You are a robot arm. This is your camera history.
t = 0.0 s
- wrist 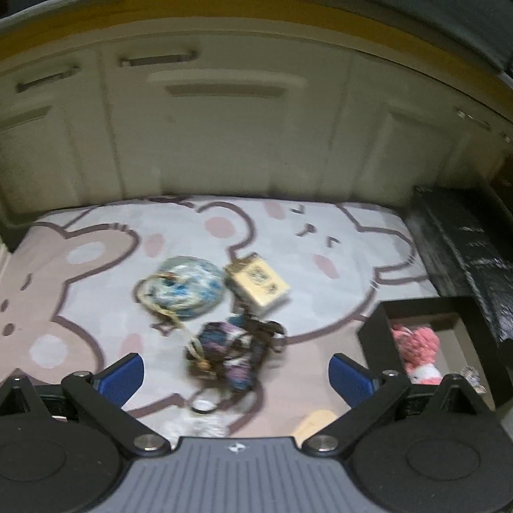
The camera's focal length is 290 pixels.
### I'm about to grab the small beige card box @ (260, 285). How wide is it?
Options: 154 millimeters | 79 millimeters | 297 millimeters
79 millimeters

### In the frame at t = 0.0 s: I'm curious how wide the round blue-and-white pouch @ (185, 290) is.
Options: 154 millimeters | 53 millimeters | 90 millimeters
90 millimeters

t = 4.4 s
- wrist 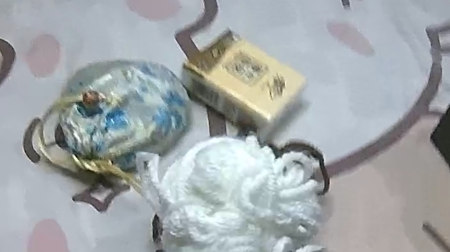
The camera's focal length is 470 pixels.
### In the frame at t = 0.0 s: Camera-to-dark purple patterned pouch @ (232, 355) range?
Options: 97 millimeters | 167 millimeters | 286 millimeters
286 millimeters

